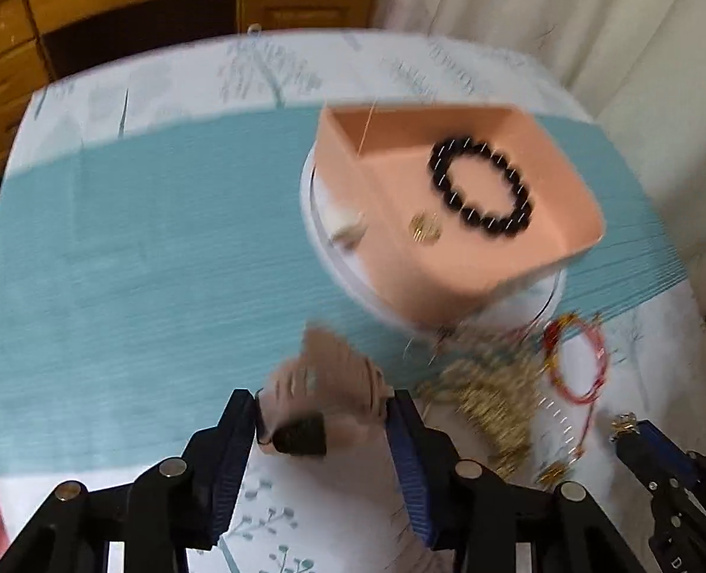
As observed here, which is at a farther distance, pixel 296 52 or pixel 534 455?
pixel 296 52

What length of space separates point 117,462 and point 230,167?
7.50 inches

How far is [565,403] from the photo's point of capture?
200 mm

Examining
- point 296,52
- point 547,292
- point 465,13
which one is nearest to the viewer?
point 547,292

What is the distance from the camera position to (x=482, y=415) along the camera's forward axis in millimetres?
183

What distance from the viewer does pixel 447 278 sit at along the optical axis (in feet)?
0.704

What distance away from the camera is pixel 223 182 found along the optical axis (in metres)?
0.215

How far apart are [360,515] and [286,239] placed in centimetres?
15.5

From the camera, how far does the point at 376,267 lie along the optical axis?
7.58 inches

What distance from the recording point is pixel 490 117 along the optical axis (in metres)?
0.251

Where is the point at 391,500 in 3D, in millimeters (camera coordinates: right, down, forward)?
(22, 106, 159)

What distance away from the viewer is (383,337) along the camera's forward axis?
0.635 feet

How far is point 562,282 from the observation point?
23.9cm

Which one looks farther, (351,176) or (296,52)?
(296,52)

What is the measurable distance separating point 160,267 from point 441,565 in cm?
22.7

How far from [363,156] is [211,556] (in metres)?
0.258

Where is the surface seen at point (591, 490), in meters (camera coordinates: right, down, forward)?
(0.167, 0.133, 0.178)
